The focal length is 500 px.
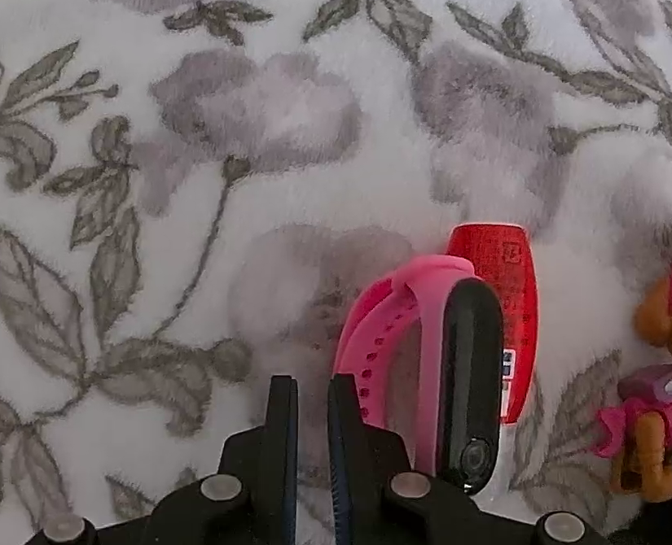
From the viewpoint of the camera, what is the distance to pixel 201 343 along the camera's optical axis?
0.13m

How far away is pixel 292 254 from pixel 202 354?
3.7 centimetres

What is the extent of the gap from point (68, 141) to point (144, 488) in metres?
0.11

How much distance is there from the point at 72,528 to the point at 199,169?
10.6cm

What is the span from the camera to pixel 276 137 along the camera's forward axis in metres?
0.15

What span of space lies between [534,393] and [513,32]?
12.3 cm

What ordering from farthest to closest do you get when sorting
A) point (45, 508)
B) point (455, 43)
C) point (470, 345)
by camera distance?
point (455, 43), point (45, 508), point (470, 345)

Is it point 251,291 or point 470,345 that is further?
point 251,291

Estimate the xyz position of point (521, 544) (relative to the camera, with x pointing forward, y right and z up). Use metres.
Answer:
(0.069, 0.031, -0.044)

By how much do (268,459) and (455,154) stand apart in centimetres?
10.4

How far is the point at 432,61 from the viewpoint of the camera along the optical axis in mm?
149

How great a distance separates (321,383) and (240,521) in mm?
60

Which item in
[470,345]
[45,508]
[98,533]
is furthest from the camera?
[45,508]

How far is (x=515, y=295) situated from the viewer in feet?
0.40

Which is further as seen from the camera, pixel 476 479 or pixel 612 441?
pixel 612 441

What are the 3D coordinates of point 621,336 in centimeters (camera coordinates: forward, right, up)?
(13.9, 9.0, -2.0)

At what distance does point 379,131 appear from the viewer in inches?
5.78

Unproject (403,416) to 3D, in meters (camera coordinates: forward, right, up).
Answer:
(0.132, 0.019, -0.039)

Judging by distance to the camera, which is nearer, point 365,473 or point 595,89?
point 365,473

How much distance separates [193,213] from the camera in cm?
14.0

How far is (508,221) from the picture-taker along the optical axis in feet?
0.47

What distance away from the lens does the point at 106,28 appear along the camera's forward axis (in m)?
0.15

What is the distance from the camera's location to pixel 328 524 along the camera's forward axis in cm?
12.5
